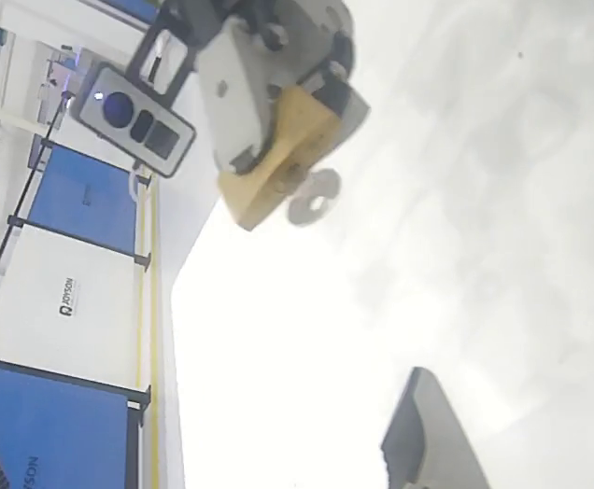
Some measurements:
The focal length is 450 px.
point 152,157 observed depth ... 10.5 inches
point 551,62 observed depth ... 13.1 inches
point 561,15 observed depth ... 13.4 inches
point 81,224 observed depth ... 143.9 inches
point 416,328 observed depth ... 13.0 inches
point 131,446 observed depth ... 89.6 inches
